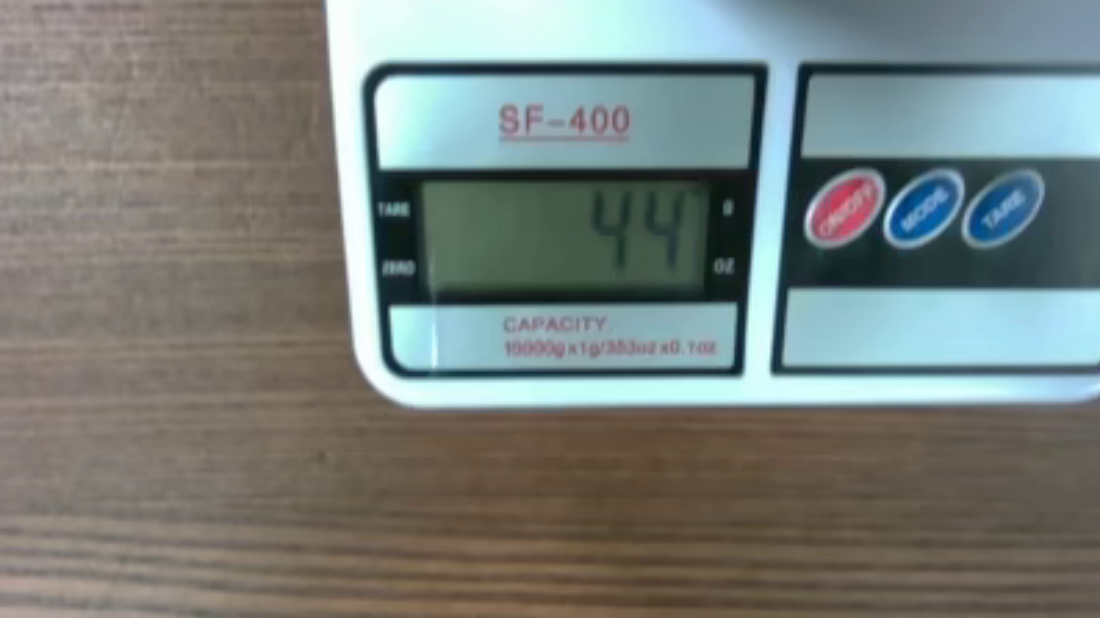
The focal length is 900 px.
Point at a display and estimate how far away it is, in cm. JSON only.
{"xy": [544, 239], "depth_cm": 16.1}
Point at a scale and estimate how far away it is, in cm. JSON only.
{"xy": [741, 184], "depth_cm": 15.8}
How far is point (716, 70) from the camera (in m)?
0.151
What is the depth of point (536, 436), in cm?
19.1
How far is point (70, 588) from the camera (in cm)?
19.9
